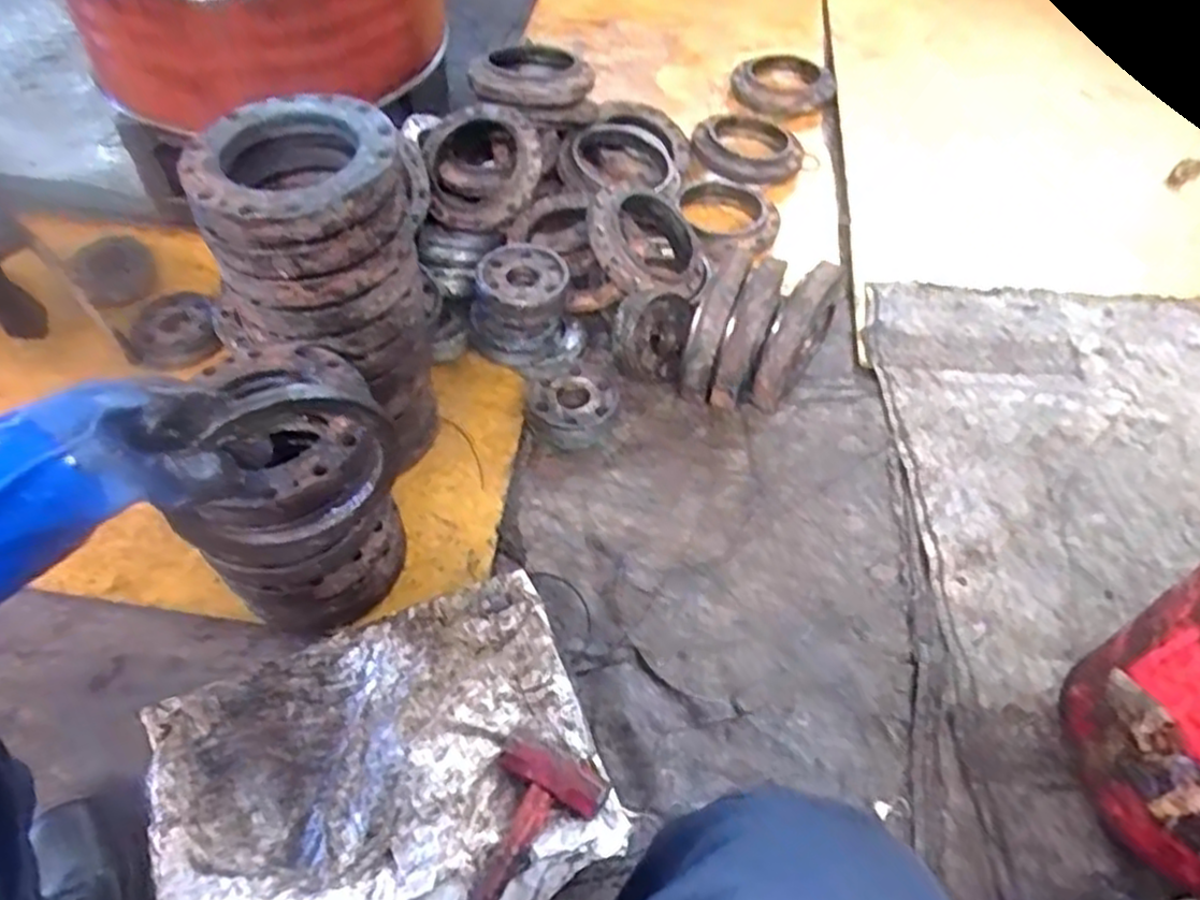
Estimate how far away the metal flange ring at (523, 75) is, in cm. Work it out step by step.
Endpoints: (467, 73), (595, 78)
Physical size ≈ 19.5 cm
Size in the image = √((595 - 467)² + (78 - 73)²) = 128 px
Focal length ≈ 790 px
Distance = focal length × physical size / size in the image = 790 × 19.5 / 128 = 120.4 cm
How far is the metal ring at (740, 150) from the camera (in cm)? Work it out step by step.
Endpoints: (690, 142), (804, 156)
Physical size ≈ 19.7 cm
Size in the image = √((804 - 690)² + (156 - 142)²) = 115 px
Distance = focal length × physical size / size in the image = 790 × 19.7 / 115 = 135.3 cm
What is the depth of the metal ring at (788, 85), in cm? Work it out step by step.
Endpoints: (729, 85), (835, 85)
Physical size ≈ 20.9 cm
Size in the image = 835 - 729 = 106 px
Distance = focal length × physical size / size in the image = 790 × 20.9 / 106 = 155.8 cm
